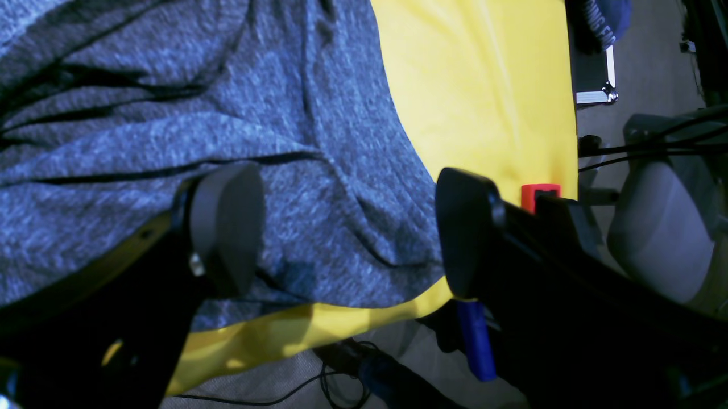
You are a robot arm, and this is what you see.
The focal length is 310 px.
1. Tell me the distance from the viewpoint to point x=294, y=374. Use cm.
88.0
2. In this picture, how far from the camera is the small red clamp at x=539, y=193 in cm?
19.7
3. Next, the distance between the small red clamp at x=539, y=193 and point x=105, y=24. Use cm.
23.1
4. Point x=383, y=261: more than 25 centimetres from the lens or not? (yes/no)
no
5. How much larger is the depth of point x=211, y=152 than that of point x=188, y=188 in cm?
4.9
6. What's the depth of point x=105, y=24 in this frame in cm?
11.2
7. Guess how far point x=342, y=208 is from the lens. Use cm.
14.6
